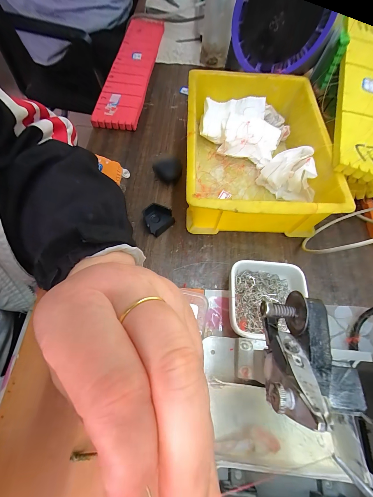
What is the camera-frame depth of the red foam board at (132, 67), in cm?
41.4
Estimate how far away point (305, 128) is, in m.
0.27
